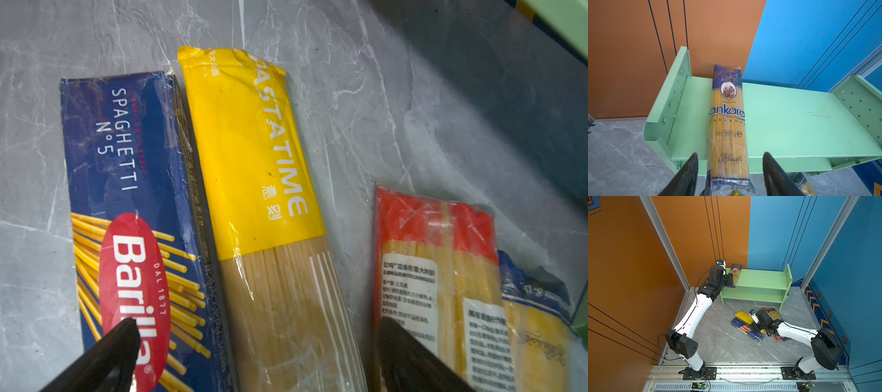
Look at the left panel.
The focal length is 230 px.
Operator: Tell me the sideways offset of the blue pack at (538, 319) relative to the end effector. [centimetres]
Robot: Right: 19 cm.
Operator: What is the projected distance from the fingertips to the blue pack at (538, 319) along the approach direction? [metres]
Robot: ~0.04 m.
